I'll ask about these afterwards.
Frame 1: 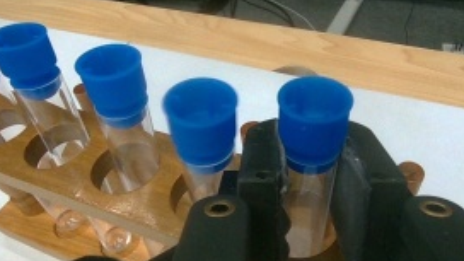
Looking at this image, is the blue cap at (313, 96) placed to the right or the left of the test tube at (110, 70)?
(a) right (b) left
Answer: (a)
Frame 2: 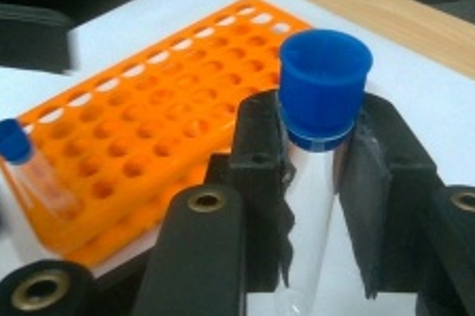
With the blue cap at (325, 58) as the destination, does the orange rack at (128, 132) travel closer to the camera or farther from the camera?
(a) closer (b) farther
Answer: (a)
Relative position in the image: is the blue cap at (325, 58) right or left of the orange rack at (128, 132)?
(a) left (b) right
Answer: (b)
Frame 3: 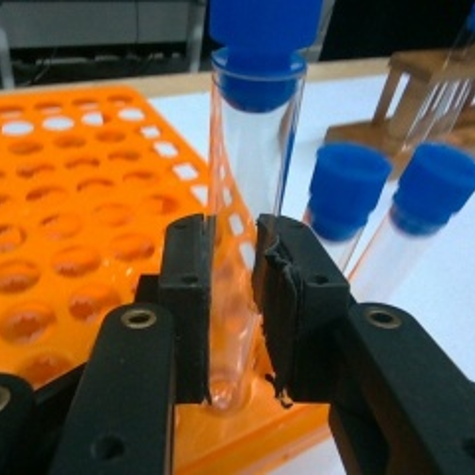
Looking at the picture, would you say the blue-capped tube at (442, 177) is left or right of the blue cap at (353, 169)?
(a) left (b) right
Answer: (b)
